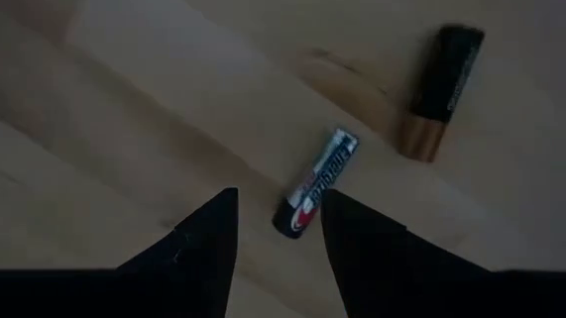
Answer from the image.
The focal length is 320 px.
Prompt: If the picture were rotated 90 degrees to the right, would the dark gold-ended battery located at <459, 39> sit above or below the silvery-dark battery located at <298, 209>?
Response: below

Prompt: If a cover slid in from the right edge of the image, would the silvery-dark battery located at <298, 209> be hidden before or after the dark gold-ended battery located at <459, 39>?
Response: after

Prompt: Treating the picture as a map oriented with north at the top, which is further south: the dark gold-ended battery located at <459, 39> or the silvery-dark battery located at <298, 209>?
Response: the silvery-dark battery

